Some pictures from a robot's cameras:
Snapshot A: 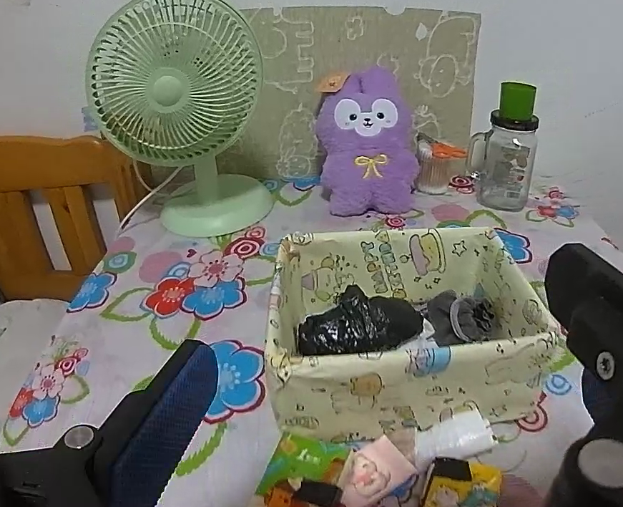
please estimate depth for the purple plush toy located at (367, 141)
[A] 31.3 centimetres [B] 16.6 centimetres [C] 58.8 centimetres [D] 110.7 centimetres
C
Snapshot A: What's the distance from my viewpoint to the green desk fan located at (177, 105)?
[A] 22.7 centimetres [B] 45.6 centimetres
B
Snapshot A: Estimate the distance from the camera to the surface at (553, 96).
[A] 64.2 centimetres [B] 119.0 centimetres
A
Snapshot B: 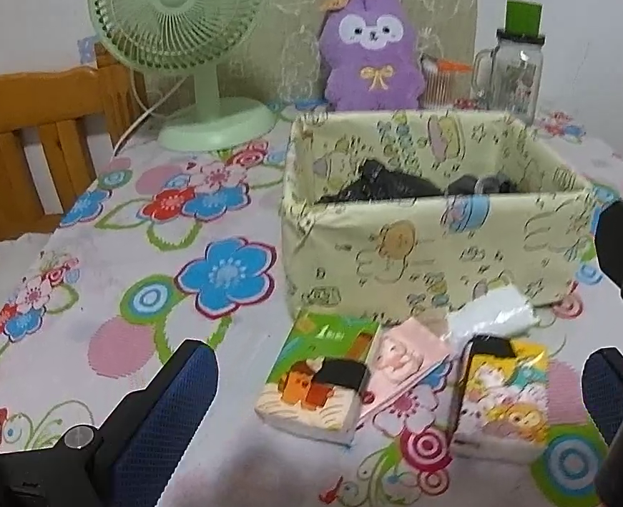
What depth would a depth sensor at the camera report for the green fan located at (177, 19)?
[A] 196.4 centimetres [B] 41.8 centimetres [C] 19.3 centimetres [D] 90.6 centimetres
B
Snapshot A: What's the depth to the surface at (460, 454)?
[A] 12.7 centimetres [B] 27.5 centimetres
B
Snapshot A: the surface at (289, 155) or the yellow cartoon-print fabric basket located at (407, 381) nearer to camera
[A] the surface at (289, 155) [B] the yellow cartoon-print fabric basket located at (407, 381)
B
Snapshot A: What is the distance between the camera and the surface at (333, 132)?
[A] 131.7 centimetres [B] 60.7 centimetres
B
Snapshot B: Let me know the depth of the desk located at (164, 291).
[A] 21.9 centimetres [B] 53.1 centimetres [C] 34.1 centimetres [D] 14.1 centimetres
C
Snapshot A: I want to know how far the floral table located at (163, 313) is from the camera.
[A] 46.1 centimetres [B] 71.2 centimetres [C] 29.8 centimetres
A
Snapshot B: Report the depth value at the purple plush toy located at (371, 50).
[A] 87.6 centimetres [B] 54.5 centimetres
B
